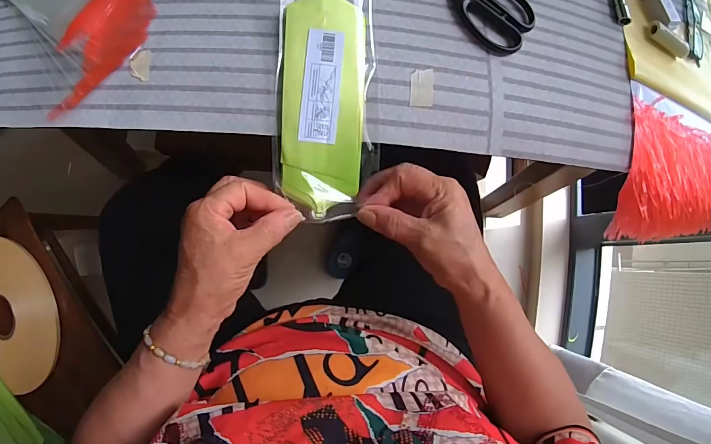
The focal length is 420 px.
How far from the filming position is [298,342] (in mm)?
348

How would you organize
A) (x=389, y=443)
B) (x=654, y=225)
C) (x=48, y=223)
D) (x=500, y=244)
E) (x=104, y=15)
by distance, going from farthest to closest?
(x=500, y=244), (x=48, y=223), (x=654, y=225), (x=104, y=15), (x=389, y=443)

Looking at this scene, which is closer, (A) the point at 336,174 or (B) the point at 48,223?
(A) the point at 336,174

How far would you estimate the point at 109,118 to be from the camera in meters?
0.305

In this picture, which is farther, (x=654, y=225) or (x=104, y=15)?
(x=654, y=225)

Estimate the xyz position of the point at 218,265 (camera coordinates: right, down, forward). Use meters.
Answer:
(-0.095, 0.031, 0.276)

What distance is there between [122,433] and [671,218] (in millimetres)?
594

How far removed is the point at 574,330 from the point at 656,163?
0.864m

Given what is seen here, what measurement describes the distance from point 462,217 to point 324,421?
0.180 metres

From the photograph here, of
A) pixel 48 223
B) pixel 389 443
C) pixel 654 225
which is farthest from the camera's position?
pixel 48 223

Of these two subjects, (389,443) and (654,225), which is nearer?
(389,443)

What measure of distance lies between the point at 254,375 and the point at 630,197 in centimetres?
41.5

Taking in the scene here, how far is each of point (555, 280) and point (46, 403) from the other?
1.260m

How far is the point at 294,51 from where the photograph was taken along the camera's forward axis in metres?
0.314

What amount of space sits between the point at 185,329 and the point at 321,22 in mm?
265

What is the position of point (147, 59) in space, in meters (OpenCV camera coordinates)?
(-0.178, -0.139, 0.305)

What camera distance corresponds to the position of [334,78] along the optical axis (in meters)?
0.322

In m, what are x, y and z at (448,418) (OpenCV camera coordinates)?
(0.064, 0.131, 0.251)

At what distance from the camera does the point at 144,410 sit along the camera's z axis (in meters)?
0.270

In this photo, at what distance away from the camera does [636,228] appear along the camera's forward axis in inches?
15.59

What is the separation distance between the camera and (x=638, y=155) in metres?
0.368

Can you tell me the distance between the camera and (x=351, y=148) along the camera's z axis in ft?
1.098

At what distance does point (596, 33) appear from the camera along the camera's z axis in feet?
1.240
